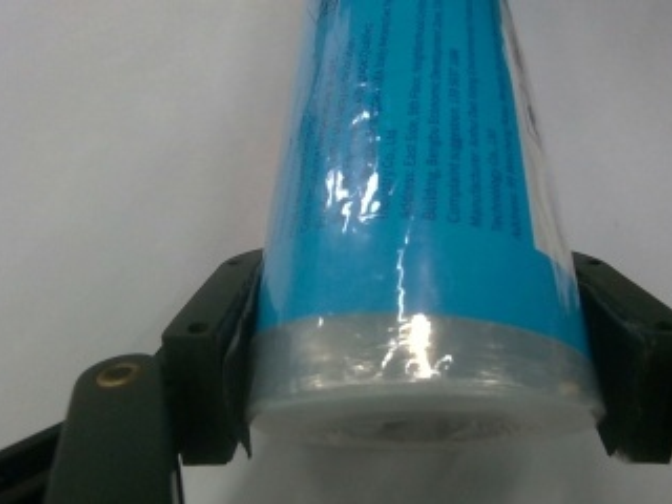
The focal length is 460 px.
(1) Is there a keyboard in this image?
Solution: Nope
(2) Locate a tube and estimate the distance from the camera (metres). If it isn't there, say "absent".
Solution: (414, 208), 0.059 m
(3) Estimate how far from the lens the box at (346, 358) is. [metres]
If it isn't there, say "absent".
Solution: absent
